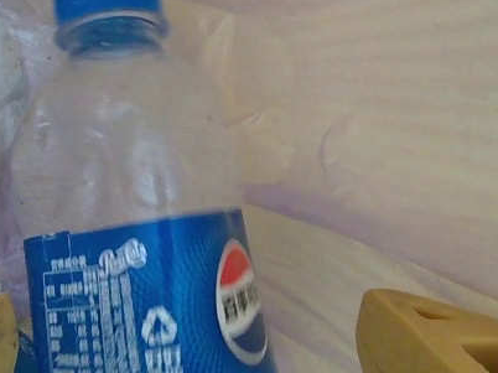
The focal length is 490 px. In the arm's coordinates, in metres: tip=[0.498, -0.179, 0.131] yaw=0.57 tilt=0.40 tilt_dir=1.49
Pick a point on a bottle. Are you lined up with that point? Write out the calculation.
Bottle: at (139, 210)
Going straight down, the gripper lands at: (186, 315)
Offset right in the image ≈ -0.007 m
Offset up in the image ≈ 0.019 m
Image right, in the arm's axes = (cos(yaw), sin(yaw)) = (cos(0.57), sin(0.57)) = (0.842, 0.540)
Image up, in the arm's axes = (-sin(yaw), cos(yaw)) = (-0.540, 0.842)
Move = offset right · image right + offset up · image up = -0.007 · (0.842, 0.540) + 0.019 · (-0.540, 0.842) = (-0.016, 0.012) m
Goal = tip + move = (0.498, -0.179) + (-0.016, 0.012) = (0.482, -0.167) m
Distance to move = √((-0.016)² + 0.012²) = 0.02000 m
Lined up (within 0.02 m)? 0.02000 ≥ 0.02, so no
